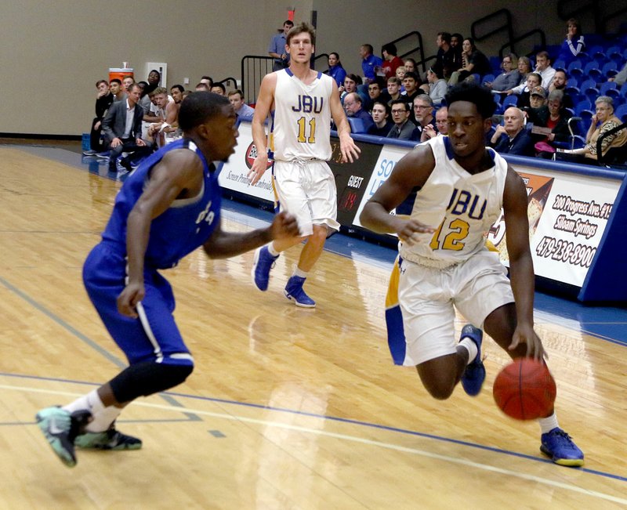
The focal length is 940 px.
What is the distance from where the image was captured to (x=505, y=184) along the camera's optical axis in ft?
15.1

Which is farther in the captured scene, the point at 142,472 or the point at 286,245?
the point at 286,245

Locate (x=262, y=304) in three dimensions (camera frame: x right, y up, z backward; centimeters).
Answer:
(-43, -41, -780)

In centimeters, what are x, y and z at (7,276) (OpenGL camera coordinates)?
(-263, -19, -805)

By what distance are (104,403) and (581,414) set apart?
290 centimetres

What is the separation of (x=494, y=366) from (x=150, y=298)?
10.6 feet

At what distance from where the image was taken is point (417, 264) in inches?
191

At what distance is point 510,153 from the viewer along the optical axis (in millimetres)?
10641

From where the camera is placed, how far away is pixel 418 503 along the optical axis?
390 centimetres

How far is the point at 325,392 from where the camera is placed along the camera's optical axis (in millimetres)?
5457

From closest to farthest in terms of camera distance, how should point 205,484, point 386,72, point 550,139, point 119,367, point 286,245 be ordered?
point 205,484
point 119,367
point 286,245
point 550,139
point 386,72

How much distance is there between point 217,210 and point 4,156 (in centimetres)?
1581

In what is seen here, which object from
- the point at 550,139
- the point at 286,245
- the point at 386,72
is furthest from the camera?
the point at 386,72

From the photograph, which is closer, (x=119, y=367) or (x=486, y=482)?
(x=486, y=482)

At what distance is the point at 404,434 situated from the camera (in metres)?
4.83

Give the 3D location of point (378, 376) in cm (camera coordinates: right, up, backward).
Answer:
(41, -77, -592)

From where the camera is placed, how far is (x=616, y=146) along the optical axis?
10203 mm

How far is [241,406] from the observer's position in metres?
5.04

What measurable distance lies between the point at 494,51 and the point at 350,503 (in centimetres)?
1928

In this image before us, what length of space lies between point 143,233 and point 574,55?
14.6 metres

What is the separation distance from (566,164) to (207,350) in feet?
14.5

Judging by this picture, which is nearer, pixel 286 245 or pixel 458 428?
pixel 458 428

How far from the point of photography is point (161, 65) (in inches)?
944
